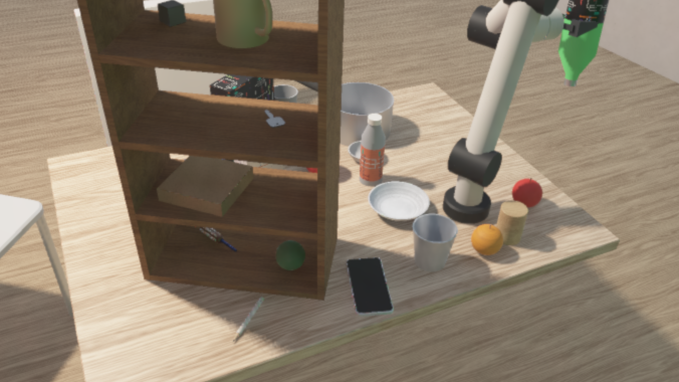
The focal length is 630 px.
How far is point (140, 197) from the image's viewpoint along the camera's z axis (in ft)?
3.617

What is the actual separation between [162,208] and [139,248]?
97 millimetres

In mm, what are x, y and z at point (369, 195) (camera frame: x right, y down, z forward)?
(65, 10, 1368)

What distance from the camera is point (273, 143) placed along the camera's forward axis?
1.009 metres

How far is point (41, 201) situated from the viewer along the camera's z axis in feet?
8.507

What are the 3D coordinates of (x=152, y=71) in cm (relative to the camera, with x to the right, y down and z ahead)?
(-32.6, -20.7, 110.4)

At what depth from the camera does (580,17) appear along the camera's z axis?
143.1cm

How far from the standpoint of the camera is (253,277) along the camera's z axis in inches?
46.41

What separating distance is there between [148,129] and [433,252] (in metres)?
0.556

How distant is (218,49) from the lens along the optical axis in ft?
3.071

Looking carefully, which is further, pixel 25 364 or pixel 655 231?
pixel 655 231

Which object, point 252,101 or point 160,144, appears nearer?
point 160,144

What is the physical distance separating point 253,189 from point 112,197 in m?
0.411

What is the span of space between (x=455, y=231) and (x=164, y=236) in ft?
1.864

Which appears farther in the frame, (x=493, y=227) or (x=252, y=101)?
(x=493, y=227)

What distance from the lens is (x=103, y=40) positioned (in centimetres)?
92.4

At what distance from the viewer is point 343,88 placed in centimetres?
164.1
